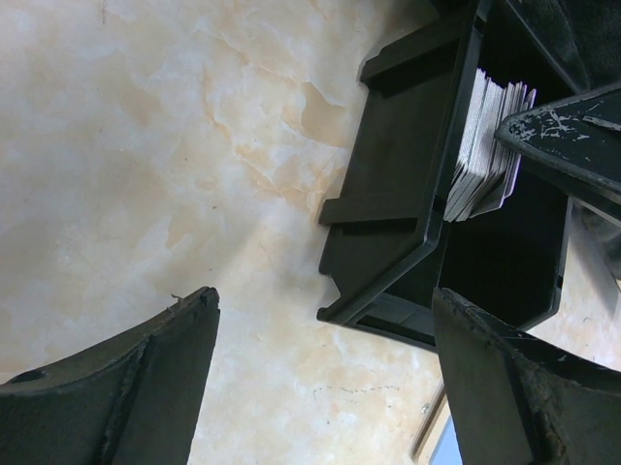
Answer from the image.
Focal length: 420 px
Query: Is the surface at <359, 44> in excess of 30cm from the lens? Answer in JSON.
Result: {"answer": false}
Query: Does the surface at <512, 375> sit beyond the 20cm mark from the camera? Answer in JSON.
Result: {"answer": false}
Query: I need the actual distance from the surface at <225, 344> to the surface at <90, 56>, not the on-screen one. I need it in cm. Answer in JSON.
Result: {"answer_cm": 13.5}
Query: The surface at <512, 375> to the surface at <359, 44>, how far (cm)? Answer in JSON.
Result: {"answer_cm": 22.4}
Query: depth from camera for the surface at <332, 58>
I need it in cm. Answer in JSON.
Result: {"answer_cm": 23.7}
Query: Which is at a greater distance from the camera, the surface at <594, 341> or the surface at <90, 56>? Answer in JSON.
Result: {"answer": "surface at <594, 341>"}
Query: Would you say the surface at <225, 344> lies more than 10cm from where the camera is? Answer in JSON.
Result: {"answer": true}
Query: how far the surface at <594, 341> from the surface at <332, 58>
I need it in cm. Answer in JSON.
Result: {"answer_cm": 43.4}
